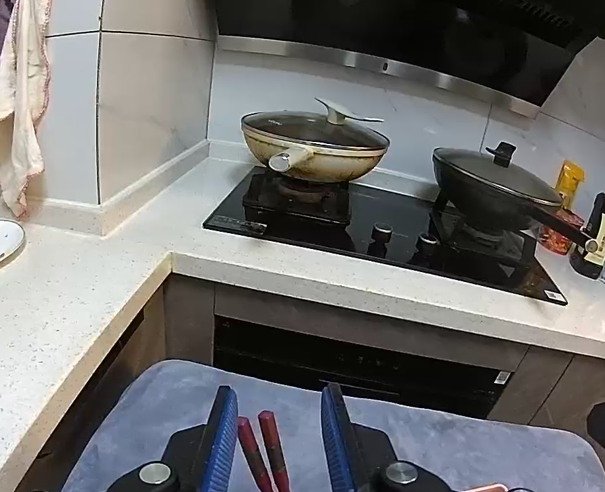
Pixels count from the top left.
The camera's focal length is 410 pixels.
<question>From where this photo was taken, how far away is the point at (390, 179) in centimeters?</question>
<answer>It's 114.0 cm away.</answer>
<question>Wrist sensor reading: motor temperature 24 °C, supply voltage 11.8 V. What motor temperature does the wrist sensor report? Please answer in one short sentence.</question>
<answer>The reported motor temperature is 24 °C.</answer>
<question>How much depth separates the point at (528, 459) from the point at (83, 248) in centimeters?</question>
<answer>About 17.5 cm further away.</answer>
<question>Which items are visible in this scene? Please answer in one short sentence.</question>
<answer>The scene shows two lidded pans on a black gas stove, a range hood, a pale countertop, a hanging cloth, some bottles, and a pair of red sticks on a grey-blue surface.</answer>
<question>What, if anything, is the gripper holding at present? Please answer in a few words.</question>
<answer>Nothing; the gripper is open.</answer>
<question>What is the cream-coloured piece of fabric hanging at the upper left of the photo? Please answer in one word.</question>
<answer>Towel</answer>
<question>Tell me the distance from the viewpoint to the red chopsticks at (282, 485). (in centimeters)</question>
<answer>The red chopsticks at (282, 485) sit about 20.4 cm away.</answer>
